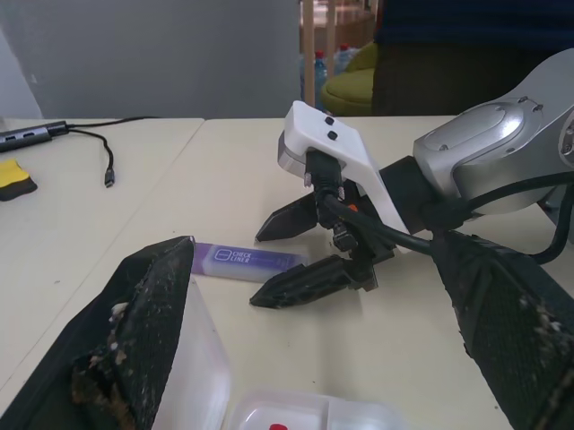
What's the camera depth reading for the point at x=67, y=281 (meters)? 0.279 metres
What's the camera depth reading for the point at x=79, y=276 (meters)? 0.283 metres
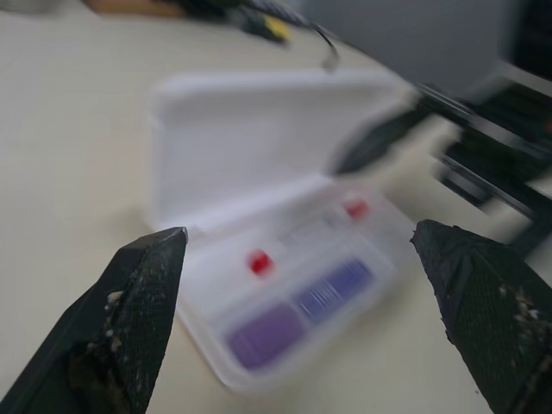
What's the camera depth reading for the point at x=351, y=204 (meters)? 0.293 metres
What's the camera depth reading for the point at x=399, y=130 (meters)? 0.188 metres
